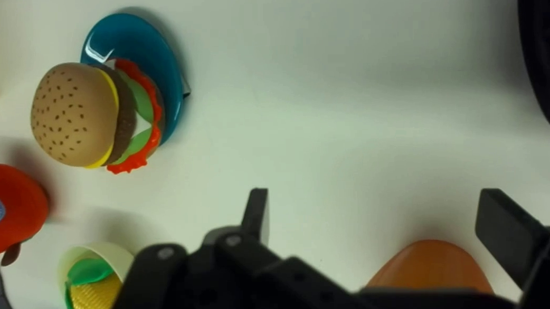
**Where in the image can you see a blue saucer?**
column 127, row 38

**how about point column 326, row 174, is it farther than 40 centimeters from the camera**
no

